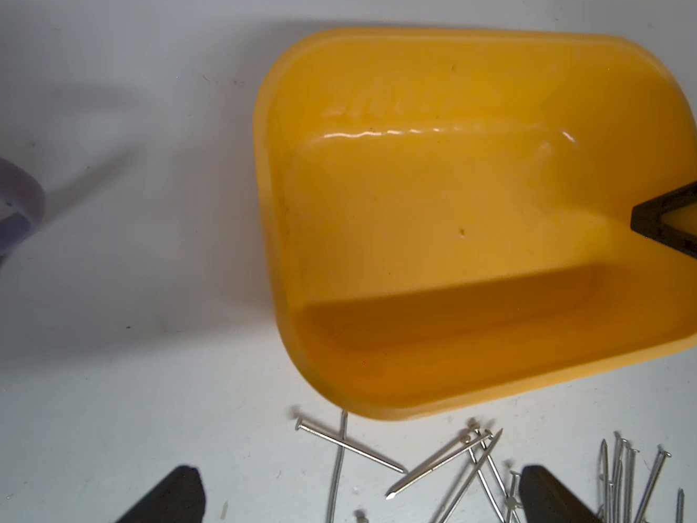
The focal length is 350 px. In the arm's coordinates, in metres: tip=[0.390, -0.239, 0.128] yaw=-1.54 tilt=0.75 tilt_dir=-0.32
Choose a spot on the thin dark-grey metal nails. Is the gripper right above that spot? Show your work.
Thin dark-grey metal nails: at (438, 464)
Spot straight below the gripper: (304, 422)
Offset right in the picture ~ 0.081 m
Offset up in the picture ~ -0.027 m
Picture right, in the arm's axes = (cos(yaw), sin(yaw)) = (cos(-1.54), sin(-1.54)) = (0.031, -1.000)
Picture up, in the arm's axes = (-sin(yaw), cos(yaw)) = (1.000, 0.031)
Move = offset right * picture right + offset up * picture up = 0.081 * (0.031, -1.000) + (-0.027) * (1.000, 0.031) = (-0.024, -0.082) m
Goal = tip + move = (0.390, -0.239) + (-0.024, -0.082) = (0.366, -0.321) m
Length of the move = sqrt((-0.024)**2 + (-0.082)**2) = 0.085 m
Lined up (within 0.02 m)? 0.085 >= 0.02, so no
